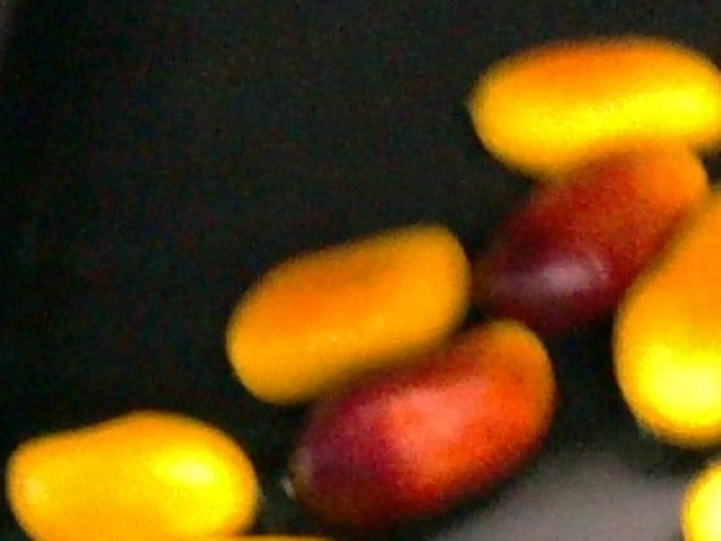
What is the distance between the camera and the spot at column 467, row 537 (millimetres)? Reply in plain English.

I'd estimate 432 millimetres.

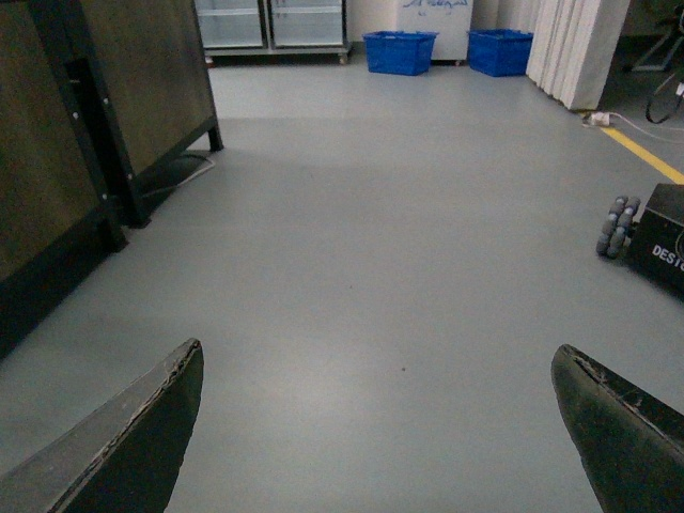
What is the distance between the camera and the spot at column 602, row 238 (millimetres)? Reply in plain English.

I'd estimate 1055 millimetres.

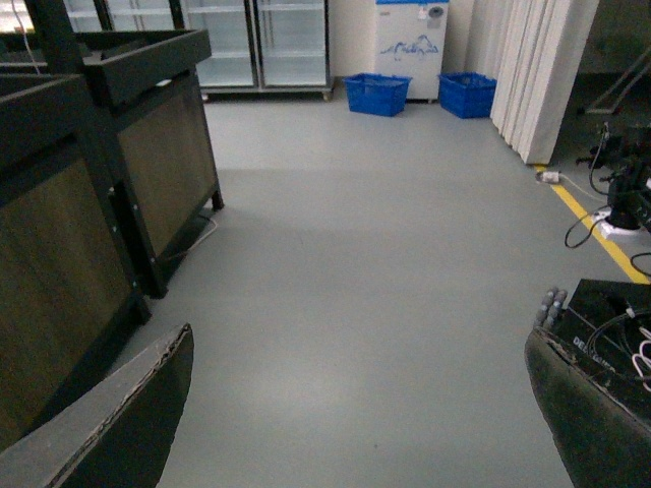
What is the distance between the camera and the spot at column 161, row 370 (millimetres)? Reply in plain English.

I'd estimate 81 millimetres.

